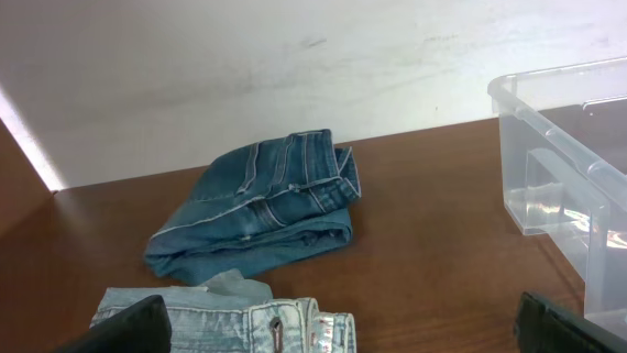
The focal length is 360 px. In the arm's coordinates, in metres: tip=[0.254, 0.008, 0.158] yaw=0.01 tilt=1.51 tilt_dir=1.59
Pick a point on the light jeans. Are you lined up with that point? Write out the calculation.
Light jeans: pixel (222, 334)
Going straight down, the gripper lands: below the image
Gap right in the image ≈ -0.107 m
Gap up in the image ≈ 0.099 m
Image right, in the arm's axes = (cos(yaw), sin(yaw)) = (cos(0.01), sin(0.01)) = (1.000, 0.010)
Image up, in the arm's axes = (-sin(yaw), cos(yaw)) = (-0.010, 1.000)
Move = gap right × image right + gap up × image up = -0.107 × (1.000, 0.010) + 0.099 × (-0.010, 1.000) = (-0.108, 0.098) m
Goal = tip + move = (0.254, 0.008) + (-0.108, 0.098) = (0.146, 0.106) m
Distance to move = √((-0.108)² + 0.098²) = 0.146 m
Lined up (within 0.02 m)? 0.146 ≥ 0.02, so no
